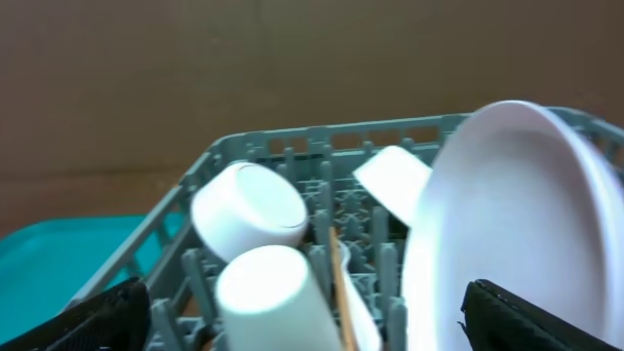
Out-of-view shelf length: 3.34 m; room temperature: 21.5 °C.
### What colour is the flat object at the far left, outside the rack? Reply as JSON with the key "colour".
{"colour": "teal"}

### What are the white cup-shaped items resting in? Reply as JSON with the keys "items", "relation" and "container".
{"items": "white cup-shaped items", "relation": "in", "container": "dish rack"}

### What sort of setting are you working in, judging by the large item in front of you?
It looks like a dishwashing or kitchen setup, with a grey plastic rack holding white dishes in front of a plain brown background.

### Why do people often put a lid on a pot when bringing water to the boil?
A lid traps heat and steam, so the water boils faster and uses less energy.

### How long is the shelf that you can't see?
The shelf is 3.34 m long.

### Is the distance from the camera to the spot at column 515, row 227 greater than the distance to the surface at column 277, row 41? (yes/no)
no

